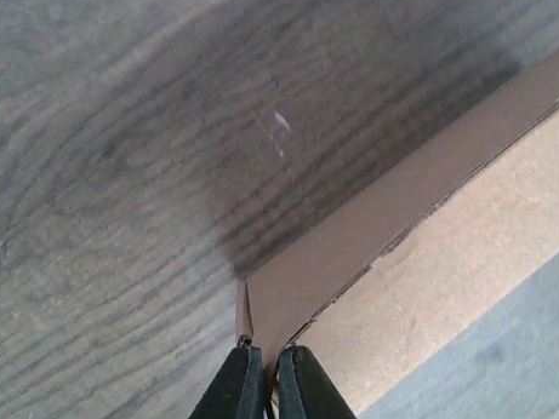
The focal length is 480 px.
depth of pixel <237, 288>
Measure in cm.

Maybe 25.5 cm.

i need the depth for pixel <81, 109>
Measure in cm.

Close to 25.0 cm.

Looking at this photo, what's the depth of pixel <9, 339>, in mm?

I'd say 246 mm.

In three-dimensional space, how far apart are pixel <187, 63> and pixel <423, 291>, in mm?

About 190 mm apart.

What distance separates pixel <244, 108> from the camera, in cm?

It's roughly 25.7 cm from the lens.

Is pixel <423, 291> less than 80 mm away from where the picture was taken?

no

